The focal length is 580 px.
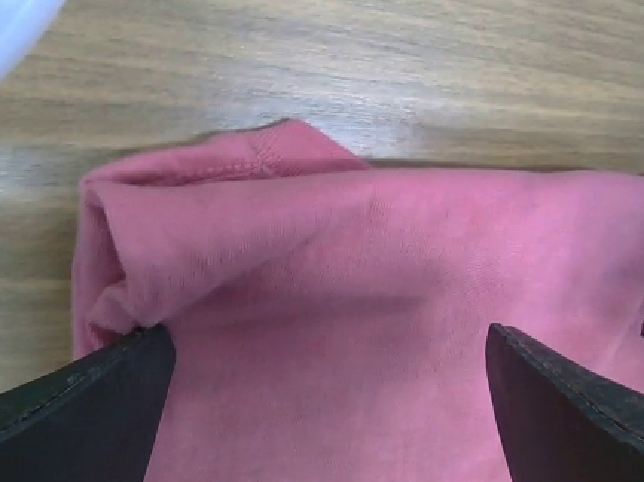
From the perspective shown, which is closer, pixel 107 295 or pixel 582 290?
pixel 107 295

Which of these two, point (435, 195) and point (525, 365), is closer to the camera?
point (525, 365)

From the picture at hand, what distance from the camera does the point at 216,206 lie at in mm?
146

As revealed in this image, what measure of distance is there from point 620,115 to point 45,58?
193mm

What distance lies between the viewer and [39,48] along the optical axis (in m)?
0.144

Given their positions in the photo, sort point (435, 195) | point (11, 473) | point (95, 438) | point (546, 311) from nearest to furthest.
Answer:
point (11, 473) → point (95, 438) → point (435, 195) → point (546, 311)

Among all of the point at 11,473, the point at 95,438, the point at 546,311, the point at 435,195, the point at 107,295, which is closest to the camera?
the point at 11,473

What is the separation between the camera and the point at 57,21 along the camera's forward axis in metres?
0.145

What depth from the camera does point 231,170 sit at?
0.162 m

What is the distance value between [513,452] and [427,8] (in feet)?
0.426

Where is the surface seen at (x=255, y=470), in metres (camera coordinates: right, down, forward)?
(-0.020, 0.069, 0.171)

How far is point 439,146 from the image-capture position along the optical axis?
18.9 centimetres

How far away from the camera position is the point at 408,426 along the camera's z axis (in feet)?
0.612

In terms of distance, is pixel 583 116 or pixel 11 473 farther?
pixel 583 116

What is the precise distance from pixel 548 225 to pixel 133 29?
0.456 feet

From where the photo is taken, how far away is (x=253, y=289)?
0.159 meters

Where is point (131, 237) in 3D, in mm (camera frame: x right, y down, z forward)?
(-44, -1, 137)

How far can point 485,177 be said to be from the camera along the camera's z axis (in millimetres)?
187

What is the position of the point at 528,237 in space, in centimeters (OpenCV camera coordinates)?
(6.9, -0.1, 19.0)

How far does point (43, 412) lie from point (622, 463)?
0.281ft

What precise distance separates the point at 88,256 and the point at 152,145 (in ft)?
0.112

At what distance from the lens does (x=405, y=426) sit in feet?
0.611

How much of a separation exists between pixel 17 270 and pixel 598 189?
0.185 meters
